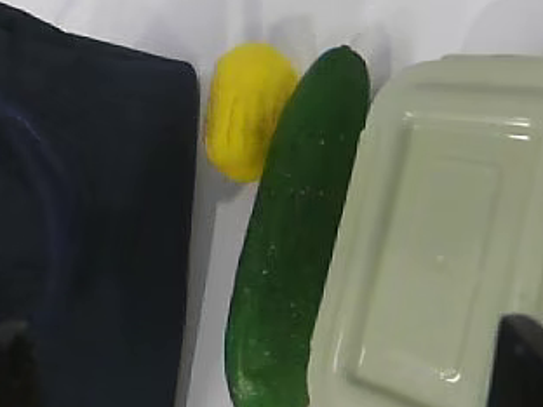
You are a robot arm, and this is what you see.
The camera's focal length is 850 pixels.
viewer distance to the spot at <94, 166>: 423mm.
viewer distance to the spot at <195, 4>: 514mm.
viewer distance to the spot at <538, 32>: 346mm.
